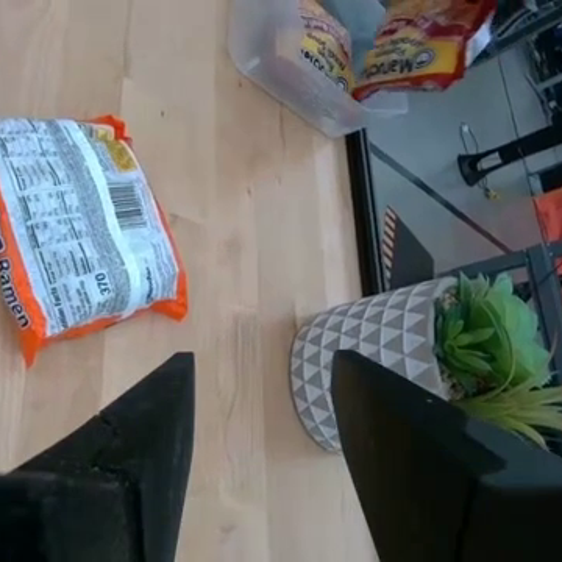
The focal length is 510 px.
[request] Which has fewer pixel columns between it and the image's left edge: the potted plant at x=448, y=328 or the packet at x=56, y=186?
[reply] the packet
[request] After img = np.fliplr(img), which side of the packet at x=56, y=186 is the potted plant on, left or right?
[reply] left
